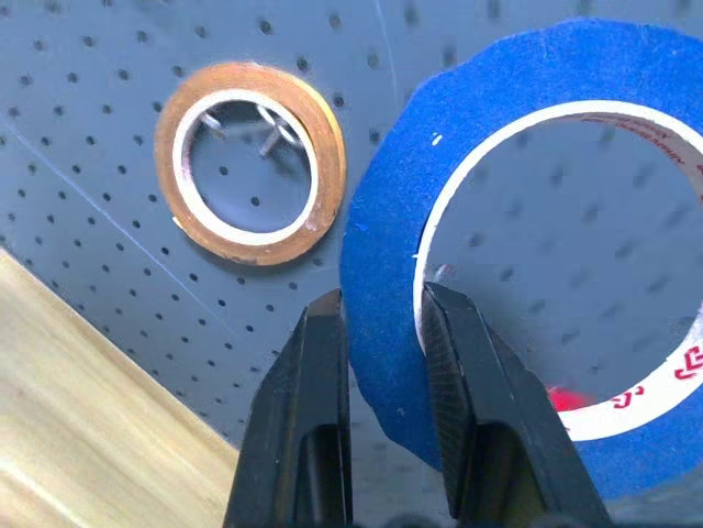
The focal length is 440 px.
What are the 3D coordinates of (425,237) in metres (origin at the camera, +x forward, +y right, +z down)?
(0.091, 0.017, -0.006)

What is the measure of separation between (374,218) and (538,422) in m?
0.05

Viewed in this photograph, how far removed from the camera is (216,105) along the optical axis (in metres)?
0.21

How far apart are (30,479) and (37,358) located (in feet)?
0.25

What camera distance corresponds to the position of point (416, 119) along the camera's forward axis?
0.09 m

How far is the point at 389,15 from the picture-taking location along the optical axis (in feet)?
0.59

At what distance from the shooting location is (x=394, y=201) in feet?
0.30

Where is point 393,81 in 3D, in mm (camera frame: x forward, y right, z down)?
(190, 21, -80)

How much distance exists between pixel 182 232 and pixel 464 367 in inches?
8.76

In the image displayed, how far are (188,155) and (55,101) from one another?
0.09 meters

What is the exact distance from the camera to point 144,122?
230 millimetres

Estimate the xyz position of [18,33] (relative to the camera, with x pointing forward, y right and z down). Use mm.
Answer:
(225, -173, -121)

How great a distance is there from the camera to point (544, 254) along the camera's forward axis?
205 millimetres

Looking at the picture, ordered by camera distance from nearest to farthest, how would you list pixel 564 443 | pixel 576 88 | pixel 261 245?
pixel 564 443, pixel 576 88, pixel 261 245

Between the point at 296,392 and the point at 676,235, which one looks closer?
the point at 296,392

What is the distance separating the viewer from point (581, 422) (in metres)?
0.10

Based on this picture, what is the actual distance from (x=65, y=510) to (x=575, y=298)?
1.041 ft

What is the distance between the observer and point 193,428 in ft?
1.09

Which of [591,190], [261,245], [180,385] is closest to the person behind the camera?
[591,190]

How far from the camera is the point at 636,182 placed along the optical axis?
183mm

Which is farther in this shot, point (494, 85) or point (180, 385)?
point (180, 385)

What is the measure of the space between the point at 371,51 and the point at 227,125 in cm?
8.0

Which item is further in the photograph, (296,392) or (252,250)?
(252,250)
